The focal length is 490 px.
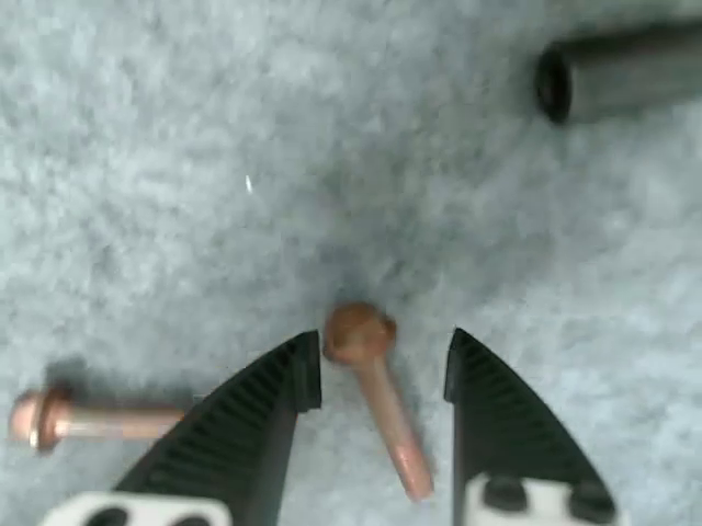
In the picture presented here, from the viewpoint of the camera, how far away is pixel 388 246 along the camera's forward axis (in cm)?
13.0

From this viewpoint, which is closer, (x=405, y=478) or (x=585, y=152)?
(x=585, y=152)

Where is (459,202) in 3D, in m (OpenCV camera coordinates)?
(0.028, -0.015, 0.126)

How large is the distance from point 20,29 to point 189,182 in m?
0.046

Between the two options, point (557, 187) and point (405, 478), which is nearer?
point (557, 187)

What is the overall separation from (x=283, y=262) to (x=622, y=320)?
9.8 cm

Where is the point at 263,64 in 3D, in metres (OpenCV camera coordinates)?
(-0.019, -0.044, 0.111)

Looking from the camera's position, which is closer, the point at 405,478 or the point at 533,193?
the point at 533,193

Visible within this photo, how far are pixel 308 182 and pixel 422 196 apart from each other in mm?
29

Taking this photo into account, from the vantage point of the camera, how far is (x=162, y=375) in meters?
0.143

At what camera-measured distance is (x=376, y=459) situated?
0.161 m

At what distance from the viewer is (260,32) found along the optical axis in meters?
0.108

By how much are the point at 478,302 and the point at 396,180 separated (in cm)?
4.3

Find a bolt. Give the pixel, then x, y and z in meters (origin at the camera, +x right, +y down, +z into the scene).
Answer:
(386, 421), at (0.010, 0.045, 0.141)

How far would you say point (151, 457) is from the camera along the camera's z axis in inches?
3.35

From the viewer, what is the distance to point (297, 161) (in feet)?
0.393

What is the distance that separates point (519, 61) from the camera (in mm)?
113

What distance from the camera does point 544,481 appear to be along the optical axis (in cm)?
7.4
